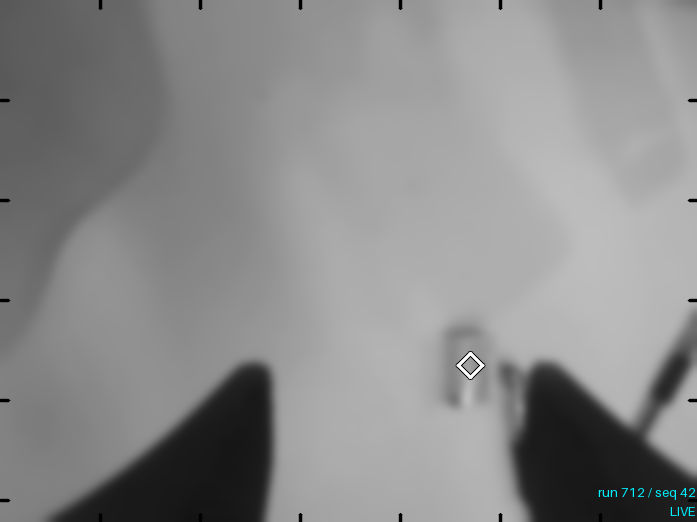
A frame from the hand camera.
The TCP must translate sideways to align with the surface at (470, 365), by 3.4 cm right.
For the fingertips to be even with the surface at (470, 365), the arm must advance 15.5 cm.
